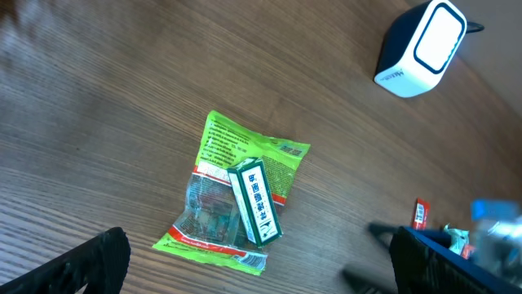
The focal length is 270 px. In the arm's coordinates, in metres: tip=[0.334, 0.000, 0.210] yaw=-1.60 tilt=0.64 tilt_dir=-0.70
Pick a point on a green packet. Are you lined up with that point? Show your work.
Green packet: at (205, 238)
Going straight down, the gripper lands at: (177, 182)
Offset right in the picture ≈ 0.026 m
Offset up in the picture ≈ -0.056 m
Picture right, in the arm's axes = (cos(yaw), sin(yaw)) = (cos(-1.60), sin(-1.60)) = (-0.029, -1.000)
Picture up, in the arm's axes = (-sin(yaw), cos(yaw)) = (1.000, -0.029)
Move = offset right × picture right + offset up × picture up = 0.026 × (-0.029, -1.000) + (-0.056) × (1.000, -0.029) = (-0.057, -0.024) m
New position = tip + move = (0.334, 0.000) + (-0.057, -0.024) = (0.277, -0.024) m
Distance to move = √((-0.057)² + (-0.024)²) = 0.062 m
Lined up (within 0.02 m)? 0.062 ≥ 0.02, so no
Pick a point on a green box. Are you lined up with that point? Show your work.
Green box: at (247, 175)
Going straight down, the gripper lands at: (177, 182)
Offset right in the picture ≈ 0.066 m
Offset up in the picture ≈ 0.011 m
Picture right, in the arm's axes = (cos(yaw), sin(yaw)) = (cos(-1.60), sin(-1.60)) = (-0.029, -1.000)
Picture up, in the arm's axes = (-sin(yaw), cos(yaw)) = (1.000, -0.029)
Move = offset right × picture right + offset up × picture up = 0.066 × (-0.029, -1.000) + 0.011 × (1.000, -0.029) = (0.009, -0.066) m
New position = tip + move = (0.334, 0.000) + (0.009, -0.066) = (0.343, -0.066) m
Distance to move = √(0.009² + (-0.066)²) = 0.067 m
Lined up (within 0.02 m)? 0.067 ≥ 0.02, so no
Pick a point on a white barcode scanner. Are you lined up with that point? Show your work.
White barcode scanner: at (426, 32)
Going straight down, the gripper lands at: (177, 182)
Offset right in the picture ≈ 0.325 m
Offset up in the picture ≈ 0.208 m
Picture right, in the arm's axes = (cos(yaw), sin(yaw)) = (cos(-1.60), sin(-1.60)) = (-0.029, -1.000)
Picture up, in the arm's axes = (-sin(yaw), cos(yaw)) = (1.000, -0.029)
Move = offset right × picture right + offset up × picture up = 0.325 × (-0.029, -1.000) + 0.208 × (1.000, -0.029) = (0.199, -0.331) m
New position = tip + move = (0.334, 0.000) + (0.199, -0.331) = (0.533, -0.331) m
Distance to move = √(0.199² + (-0.331)²) = 0.386 m
Lined up (within 0.02 m)? 0.386 ≥ 0.02, so no
